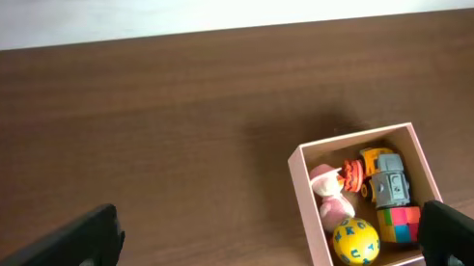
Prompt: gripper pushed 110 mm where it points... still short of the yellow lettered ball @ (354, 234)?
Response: yep

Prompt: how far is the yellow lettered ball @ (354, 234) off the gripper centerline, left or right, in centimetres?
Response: 11.2 cm right

